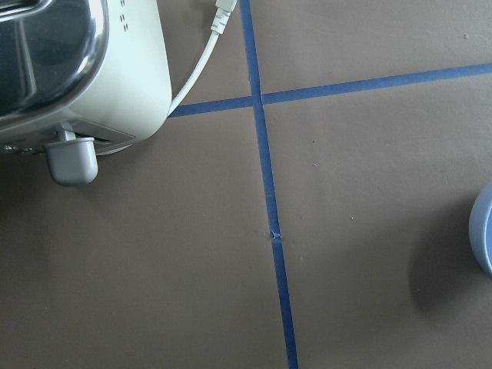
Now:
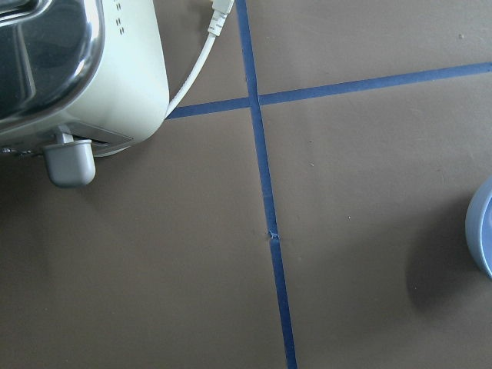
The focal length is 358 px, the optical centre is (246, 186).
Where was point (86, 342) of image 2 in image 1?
[86, 342]
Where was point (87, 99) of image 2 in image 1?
[90, 96]
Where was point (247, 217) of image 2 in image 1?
[249, 217]
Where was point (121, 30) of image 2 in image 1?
[125, 26]
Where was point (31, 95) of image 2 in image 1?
[32, 92]
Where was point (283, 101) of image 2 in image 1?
[286, 100]
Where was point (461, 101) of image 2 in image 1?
[466, 102]
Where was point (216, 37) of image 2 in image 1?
[219, 35]
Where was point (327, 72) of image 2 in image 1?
[331, 71]
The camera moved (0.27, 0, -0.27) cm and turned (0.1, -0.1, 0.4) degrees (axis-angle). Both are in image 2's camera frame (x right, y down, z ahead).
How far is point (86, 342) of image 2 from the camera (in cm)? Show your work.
Same point in image 1: (86, 342)
Lens distortion: small
With the camera's turn undone = (86, 342) rotated by (-0.1, 0.1, -0.4) degrees = (88, 344)
Parallax in x = 88 - 86 = 2 px, too small to triangulate
Estimated depth ≈ 36.5 cm
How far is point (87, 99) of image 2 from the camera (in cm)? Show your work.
Same point in image 1: (90, 96)
Lens distortion: small
With the camera's turn undone = (90, 96) rotated by (-0.1, 0.1, -0.4) degrees = (90, 98)
Parallax in x = 90 - 87 = 3 px, too small to triangulate
Estimated depth ≈ 18.4 cm
